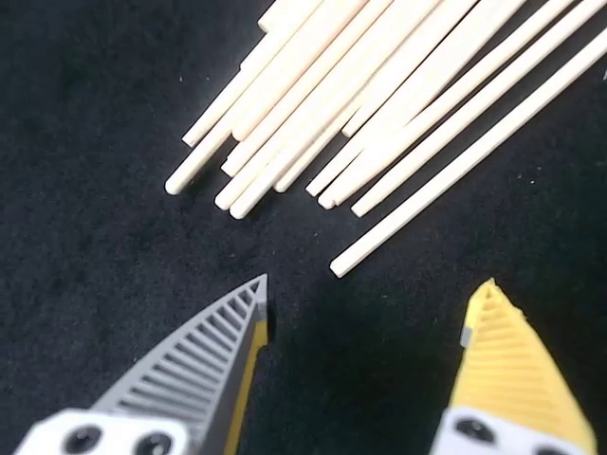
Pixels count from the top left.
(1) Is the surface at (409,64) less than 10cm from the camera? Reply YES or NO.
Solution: NO
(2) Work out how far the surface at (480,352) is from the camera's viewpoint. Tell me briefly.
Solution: Around 10.2cm.
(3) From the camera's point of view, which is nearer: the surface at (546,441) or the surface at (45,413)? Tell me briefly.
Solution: The surface at (546,441) is nearer the lens.
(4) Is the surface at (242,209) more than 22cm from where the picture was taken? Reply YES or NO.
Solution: NO
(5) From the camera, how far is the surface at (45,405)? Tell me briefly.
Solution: Somewhere near 15.8cm.
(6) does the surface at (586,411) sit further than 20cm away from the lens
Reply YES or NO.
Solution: NO
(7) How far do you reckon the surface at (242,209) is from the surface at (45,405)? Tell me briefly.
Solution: Roughly 10.2cm in a straight line.
